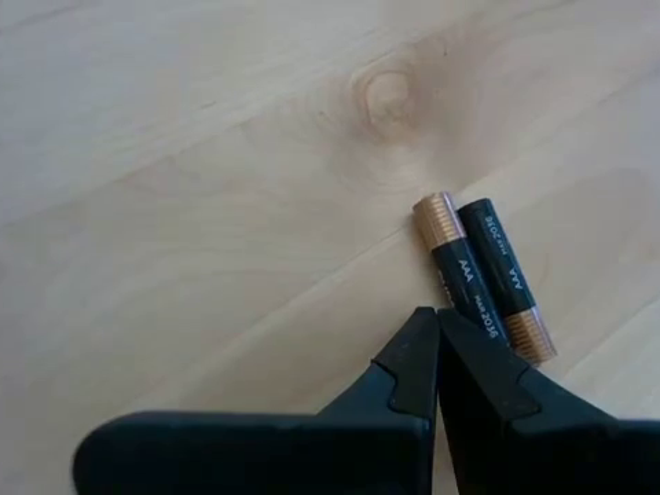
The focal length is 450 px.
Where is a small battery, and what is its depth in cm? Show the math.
Pixel: (488, 239)
Endpoints: (474, 203), (539, 362)
Size in the image = √((539 − 474)² + (362 − 203)²) = 172 px
Physical size ≈ 4.2 cm
Distance from the camera = focal length × physical size / size in the image = 450 × 4.2 / 172 = 11.0 cm
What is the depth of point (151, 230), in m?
0.100
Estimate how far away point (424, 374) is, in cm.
7.0
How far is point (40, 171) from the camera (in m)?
0.098
